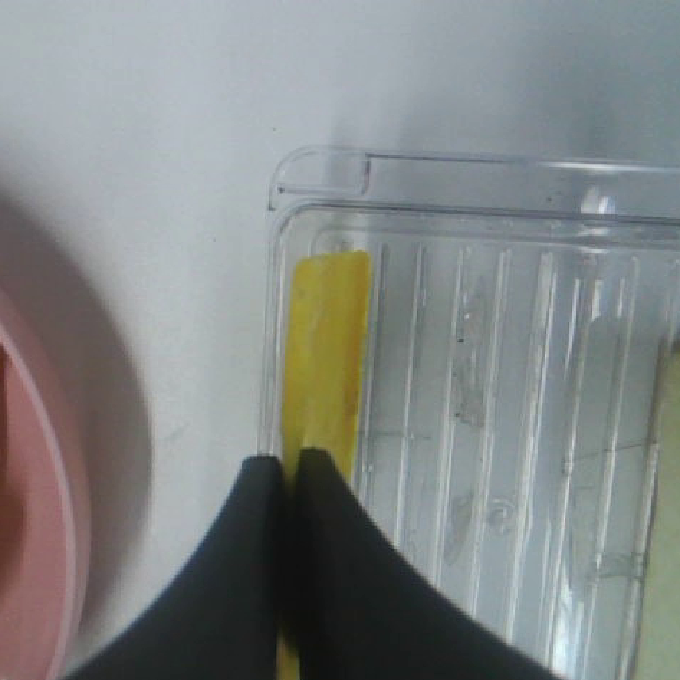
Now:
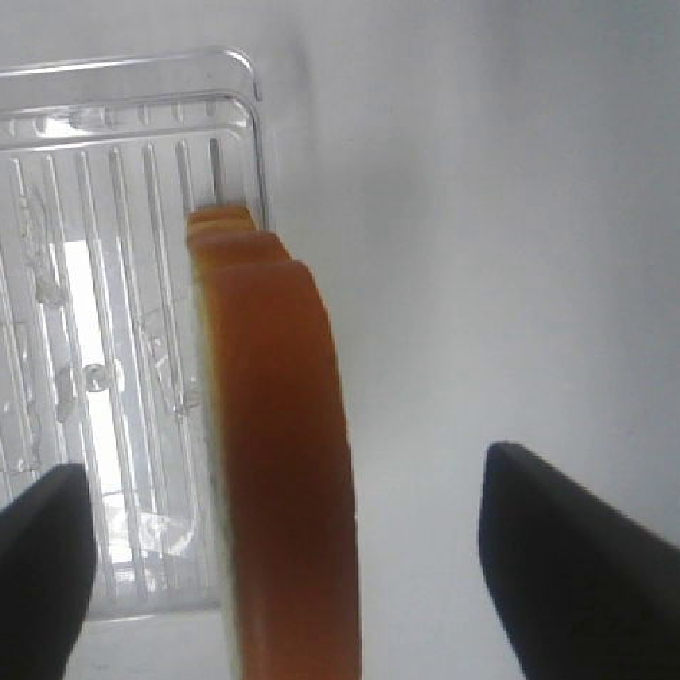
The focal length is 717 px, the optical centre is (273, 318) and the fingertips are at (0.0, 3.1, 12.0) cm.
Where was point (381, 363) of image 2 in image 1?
out of view
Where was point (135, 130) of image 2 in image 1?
[622, 240]
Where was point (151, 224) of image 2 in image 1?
[614, 353]
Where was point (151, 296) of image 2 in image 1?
[591, 437]
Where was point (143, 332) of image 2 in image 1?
[568, 477]
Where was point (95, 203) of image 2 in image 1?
[549, 317]
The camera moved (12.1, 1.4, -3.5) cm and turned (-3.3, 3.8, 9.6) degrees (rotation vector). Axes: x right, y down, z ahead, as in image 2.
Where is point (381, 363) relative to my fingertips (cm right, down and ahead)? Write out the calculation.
Match in image 1: out of view, so can't triangulate
Depth ~ 25.1 cm
Right of the camera = (x - centre x) * depth / focal length = (381 - 273) * 25.1 / 717 = 3.8 cm
Down from the camera = (y - centre y) * depth / focal length = (363 - 318) * 25.1 / 717 = 1.6 cm
Offset = (right, down, depth) - fingertips = (3.8, 1.6, 25.1) - (0.0, 3.1, 12.0) = (3.8, -1.5, 13.1) cm
Would the fingertips close on that exact spot? no
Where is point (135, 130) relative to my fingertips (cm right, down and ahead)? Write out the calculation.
Match in image 1: (622, 240)
Lens distortion: small
Without the rotation = (622, 240) rotated by (3.3, -3.8, -9.6) degrees = (548, 149)
Disparity in x = 548 - 135 = 413 px
Pixels from centre = 548 - 273 = 275 px
Depth = (focal length * move right - pixels from centre * move ahead) / disparity = (717 * 12.1 - 275 * (-3.5)) / 413 = (8675.7 - (-962.5)) / 413 = 9638.2 / 413 = 23.3 cm
Right of the camera = (x - centre x) * depth / focal length = (135 - 273) * 23.3 / 717 = -4.5 cm
Down from the camera = (y - centre y) * depth / focal length = (130 - 318) * 23.3 / 717 = -6.1 cm
Offset = (right, down, depth) - fingertips = (-4.5, -6.1, 23.3) - (0.0, 3.1, 12.0) = (-4.5, -9.2, 11.3) cm
Would the fingertips close on that exact spot? no
